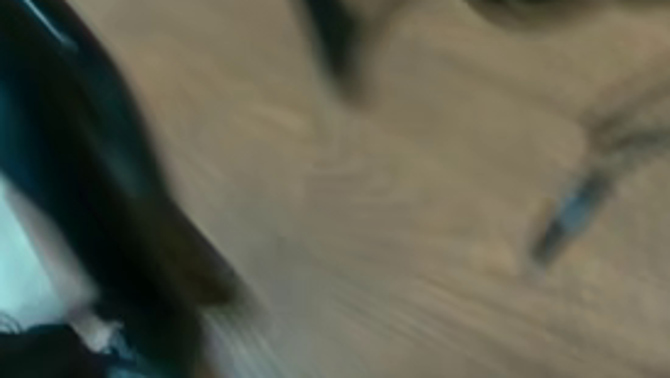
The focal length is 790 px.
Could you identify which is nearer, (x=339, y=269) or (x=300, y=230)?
(x=339, y=269)

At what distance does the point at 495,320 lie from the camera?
16.73 inches

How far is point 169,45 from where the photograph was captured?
2.715 ft

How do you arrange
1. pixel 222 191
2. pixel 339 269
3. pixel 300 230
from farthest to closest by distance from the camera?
pixel 222 191, pixel 300 230, pixel 339 269

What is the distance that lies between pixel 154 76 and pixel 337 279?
0.39 metres

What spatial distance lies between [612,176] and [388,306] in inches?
6.05

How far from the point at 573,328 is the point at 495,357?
0.05m

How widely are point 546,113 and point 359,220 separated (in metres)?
0.14

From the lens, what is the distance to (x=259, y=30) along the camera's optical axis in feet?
2.36

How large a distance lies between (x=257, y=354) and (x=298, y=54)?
254 millimetres

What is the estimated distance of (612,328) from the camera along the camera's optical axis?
378mm

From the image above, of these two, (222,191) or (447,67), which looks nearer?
(447,67)

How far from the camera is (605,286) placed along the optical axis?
389 mm

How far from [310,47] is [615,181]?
317 mm

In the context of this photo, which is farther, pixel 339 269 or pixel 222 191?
pixel 222 191

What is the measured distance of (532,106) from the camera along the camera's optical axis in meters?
0.47

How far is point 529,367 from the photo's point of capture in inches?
15.72

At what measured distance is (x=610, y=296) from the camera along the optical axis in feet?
1.26

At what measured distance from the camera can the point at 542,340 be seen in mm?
401

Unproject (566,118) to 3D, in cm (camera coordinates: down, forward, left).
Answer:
(-4.1, 44.9, -13.4)

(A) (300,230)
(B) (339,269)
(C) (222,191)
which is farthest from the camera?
(C) (222,191)

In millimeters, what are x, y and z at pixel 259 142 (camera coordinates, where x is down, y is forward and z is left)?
(-38, 644, 60)

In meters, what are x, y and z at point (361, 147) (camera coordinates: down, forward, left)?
(-0.030, 0.557, -0.020)
